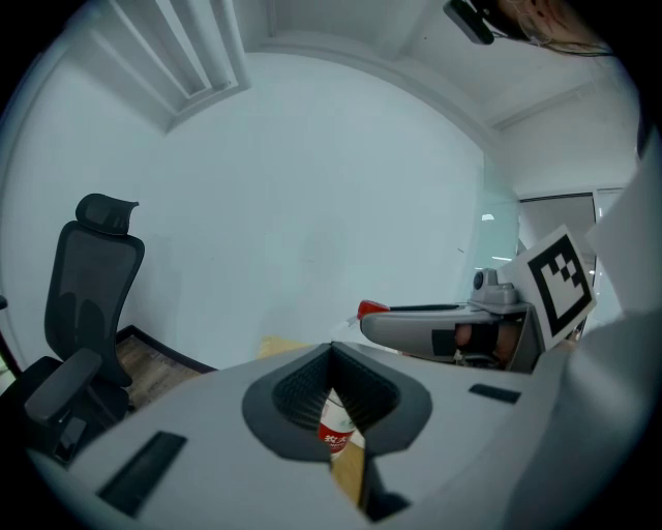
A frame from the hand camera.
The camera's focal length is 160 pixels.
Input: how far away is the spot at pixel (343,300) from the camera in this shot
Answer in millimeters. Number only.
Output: 877
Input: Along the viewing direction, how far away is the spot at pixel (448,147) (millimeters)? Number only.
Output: 838
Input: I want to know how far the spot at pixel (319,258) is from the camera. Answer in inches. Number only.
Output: 32.3
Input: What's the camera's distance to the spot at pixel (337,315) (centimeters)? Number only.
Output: 88.5
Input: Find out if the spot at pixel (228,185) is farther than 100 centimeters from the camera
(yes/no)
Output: No
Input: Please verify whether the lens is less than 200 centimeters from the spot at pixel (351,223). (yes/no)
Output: Yes
